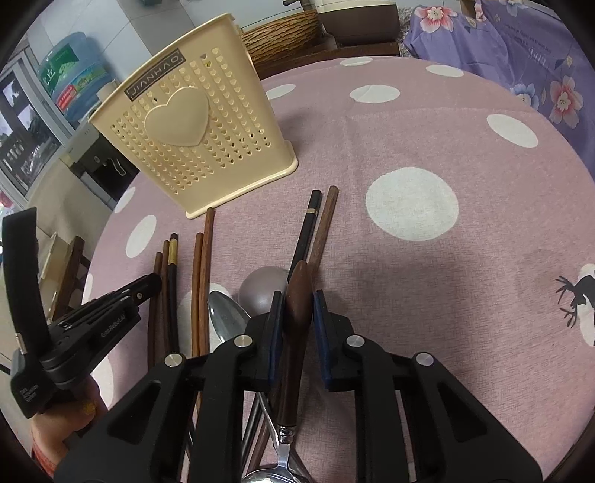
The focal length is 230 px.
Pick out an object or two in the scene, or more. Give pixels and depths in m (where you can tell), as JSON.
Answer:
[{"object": "brown-handled utensil", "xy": [297, 297], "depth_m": 0.112}, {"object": "purple floral cloth", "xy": [521, 48]}]

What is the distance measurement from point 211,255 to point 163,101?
13.4cm

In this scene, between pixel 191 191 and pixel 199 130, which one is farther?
pixel 191 191

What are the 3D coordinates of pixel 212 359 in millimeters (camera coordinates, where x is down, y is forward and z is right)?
(40, 66, -29)

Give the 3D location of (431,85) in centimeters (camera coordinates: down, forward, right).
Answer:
(-22.2, 23.0, 19.1)

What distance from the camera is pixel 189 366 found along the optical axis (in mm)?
64

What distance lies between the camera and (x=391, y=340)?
108 mm

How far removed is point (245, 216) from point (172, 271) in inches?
3.42

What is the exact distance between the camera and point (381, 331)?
11.2 cm

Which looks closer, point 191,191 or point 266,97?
point 266,97

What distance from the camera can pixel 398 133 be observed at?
19.2cm

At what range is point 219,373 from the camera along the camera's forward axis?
0.06m

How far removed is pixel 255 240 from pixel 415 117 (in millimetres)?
210

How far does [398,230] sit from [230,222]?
142mm

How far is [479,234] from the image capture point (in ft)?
0.38

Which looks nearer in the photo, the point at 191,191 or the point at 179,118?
the point at 179,118

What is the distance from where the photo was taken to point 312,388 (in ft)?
0.35

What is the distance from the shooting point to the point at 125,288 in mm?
152
